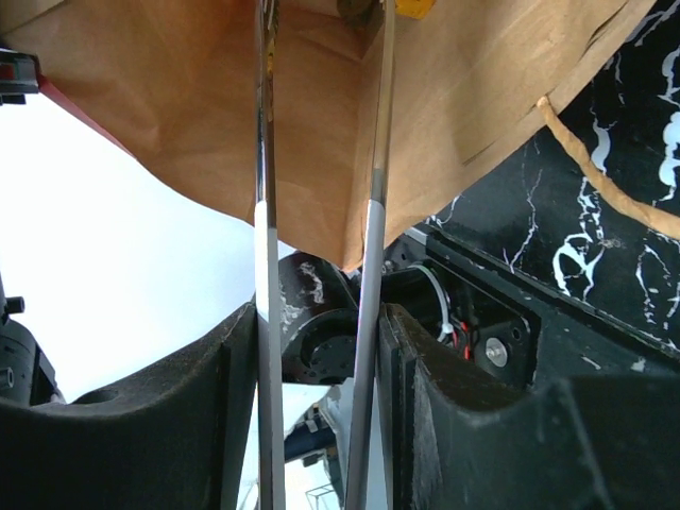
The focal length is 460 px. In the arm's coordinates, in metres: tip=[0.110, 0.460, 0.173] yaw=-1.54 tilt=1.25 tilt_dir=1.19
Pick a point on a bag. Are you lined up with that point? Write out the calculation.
Bag: pixel (148, 61)
Where the gripper would land, going straight down: (653, 240)
Error right in the picture ≈ -0.176 m
Error up in the picture ≈ 0.062 m
Picture right, in the arm's axes = (cos(yaw), sin(yaw)) = (cos(-1.54), sin(-1.54)) = (0.031, -1.000)
Picture up, in the arm's axes = (-sin(yaw), cos(yaw)) = (1.000, 0.031)
Move = error right × picture right + error up × picture up = -0.176 × (0.031, -1.000) + 0.062 × (1.000, 0.031) = (0.057, 0.178) m
Goal = tip + move = (0.110, 0.460) + (0.057, 0.178) = (0.167, 0.638) m
Distance to move = √(0.057² + 0.178²) = 0.187 m
Lined up (within 0.02 m)? 0.187 ≥ 0.02, so no
